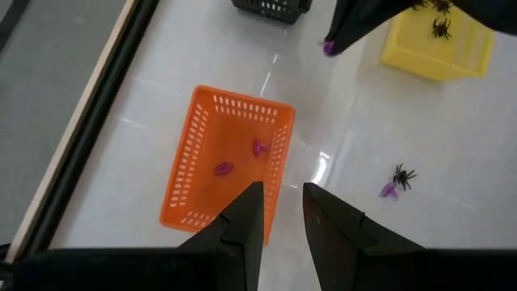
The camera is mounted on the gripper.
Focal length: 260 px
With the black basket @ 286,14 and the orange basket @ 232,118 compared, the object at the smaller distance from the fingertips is the orange basket.
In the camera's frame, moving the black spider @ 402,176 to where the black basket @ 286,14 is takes 5.9 inches left, 8.0 inches up and 0.3 inches back.
